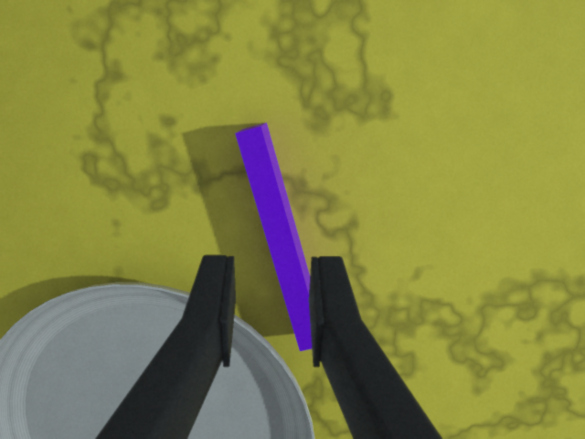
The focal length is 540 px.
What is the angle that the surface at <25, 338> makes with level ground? 33°
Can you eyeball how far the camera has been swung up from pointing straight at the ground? 16°
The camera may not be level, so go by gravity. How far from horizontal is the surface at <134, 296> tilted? 25°
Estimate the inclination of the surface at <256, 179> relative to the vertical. 90°
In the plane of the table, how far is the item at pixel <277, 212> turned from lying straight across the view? 75°
